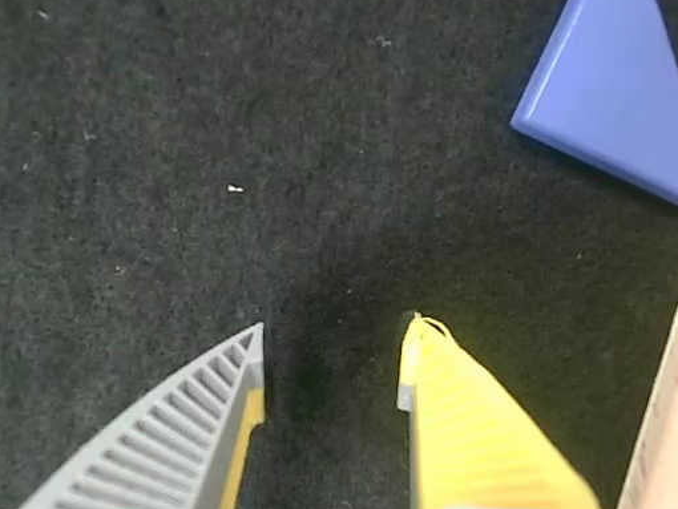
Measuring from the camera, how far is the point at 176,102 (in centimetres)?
13.0

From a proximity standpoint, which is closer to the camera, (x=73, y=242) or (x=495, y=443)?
(x=495, y=443)

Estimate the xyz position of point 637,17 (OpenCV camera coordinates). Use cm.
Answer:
(6.2, -4.9, 13.1)

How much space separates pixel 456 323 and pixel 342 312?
0.026 meters

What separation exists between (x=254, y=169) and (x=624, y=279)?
8.6cm

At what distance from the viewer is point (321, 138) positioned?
13.3cm

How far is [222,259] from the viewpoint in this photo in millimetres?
134

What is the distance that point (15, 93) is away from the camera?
0.127m

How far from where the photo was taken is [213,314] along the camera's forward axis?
5.29 inches

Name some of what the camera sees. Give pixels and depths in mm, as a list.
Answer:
- black table (91,140): 129 mm
- blue triangle (622,106): 132 mm

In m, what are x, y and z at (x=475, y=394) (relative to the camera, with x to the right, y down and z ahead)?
(0.025, 0.026, 0.114)

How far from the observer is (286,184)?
0.133 m

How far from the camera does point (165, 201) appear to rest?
0.432 feet

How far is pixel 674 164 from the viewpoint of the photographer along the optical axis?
0.438ft

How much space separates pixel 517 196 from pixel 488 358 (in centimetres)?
3.7

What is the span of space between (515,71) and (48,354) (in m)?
0.121
